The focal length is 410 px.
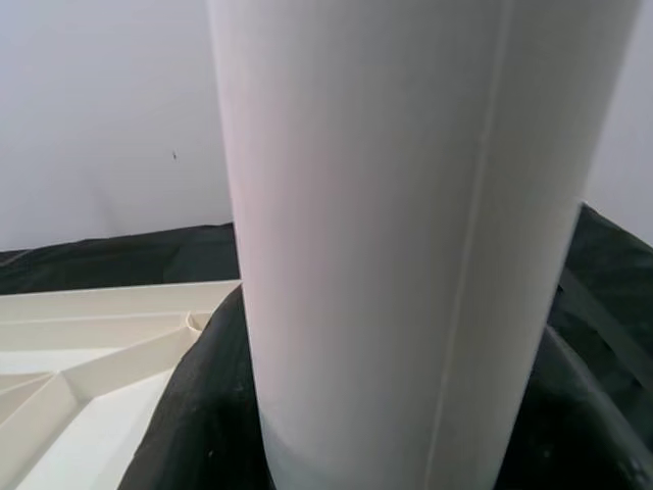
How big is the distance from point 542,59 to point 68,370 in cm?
33.0

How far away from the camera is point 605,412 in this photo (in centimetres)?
6.1

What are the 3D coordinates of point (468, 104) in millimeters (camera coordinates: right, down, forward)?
(16, -15, 45)

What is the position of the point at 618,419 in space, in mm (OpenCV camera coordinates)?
(43, 26, 61)

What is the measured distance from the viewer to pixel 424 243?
0.169 ft

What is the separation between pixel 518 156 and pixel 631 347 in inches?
12.70

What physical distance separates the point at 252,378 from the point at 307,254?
22 millimetres

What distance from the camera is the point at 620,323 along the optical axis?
32.1 cm

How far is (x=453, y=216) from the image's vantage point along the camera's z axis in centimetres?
5.0

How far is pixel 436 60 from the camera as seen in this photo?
0.144 ft

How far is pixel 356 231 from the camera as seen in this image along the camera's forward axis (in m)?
0.051

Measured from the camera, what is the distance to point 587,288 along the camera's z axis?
377 mm

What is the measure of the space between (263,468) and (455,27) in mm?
65

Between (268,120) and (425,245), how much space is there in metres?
0.025

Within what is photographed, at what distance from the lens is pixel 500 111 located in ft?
0.151

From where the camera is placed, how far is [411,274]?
5.3cm

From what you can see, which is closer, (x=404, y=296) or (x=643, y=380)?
(x=404, y=296)

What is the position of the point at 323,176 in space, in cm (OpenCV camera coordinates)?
(0.0, -0.8, 5.0)

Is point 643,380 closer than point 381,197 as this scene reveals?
No

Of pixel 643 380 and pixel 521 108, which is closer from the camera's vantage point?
pixel 521 108

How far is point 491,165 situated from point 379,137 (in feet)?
0.045
